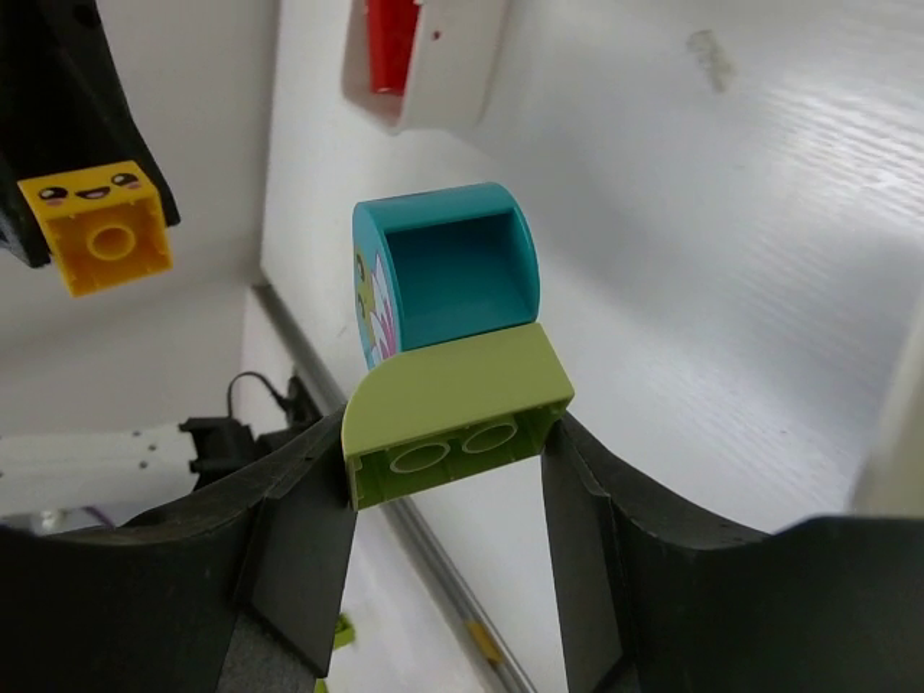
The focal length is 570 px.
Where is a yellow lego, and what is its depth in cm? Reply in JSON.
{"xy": [101, 215], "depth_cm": 17.8}
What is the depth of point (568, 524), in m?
0.098
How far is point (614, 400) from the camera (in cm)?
30.1
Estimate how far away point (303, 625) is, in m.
0.092
